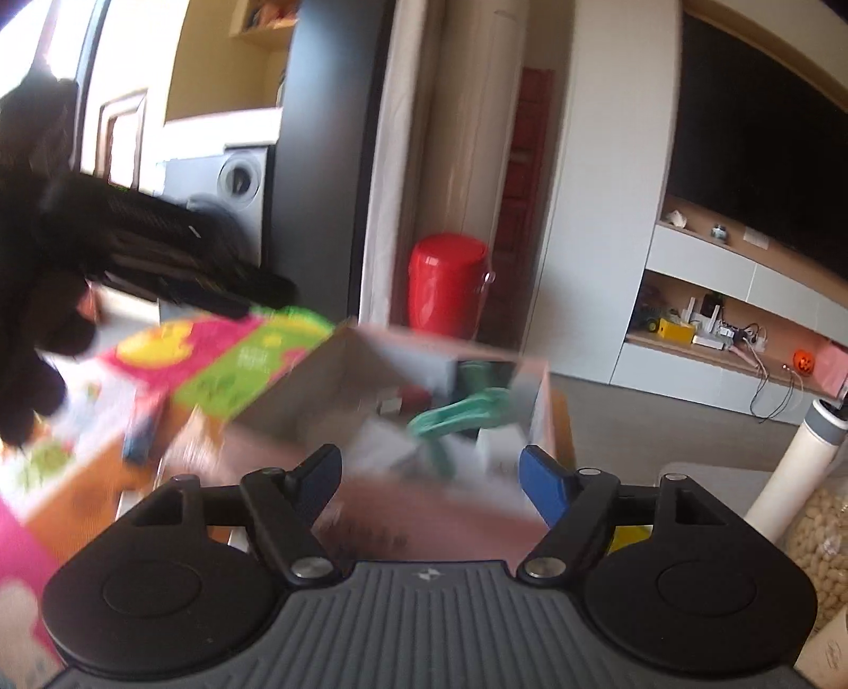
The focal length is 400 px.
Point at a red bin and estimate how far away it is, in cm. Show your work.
Location: (451, 276)
Edges: (409, 277), (486, 291)
Size in the image = √((486 − 409)² + (291 − 277)²) = 78 px
Physical size ≈ 23.9 cm
Depth = focal length × physical size / size in the image = 400 × 23.9 / 78 = 122.6 cm
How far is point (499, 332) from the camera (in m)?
1.841
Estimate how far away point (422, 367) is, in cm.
37.3
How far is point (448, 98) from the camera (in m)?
1.179
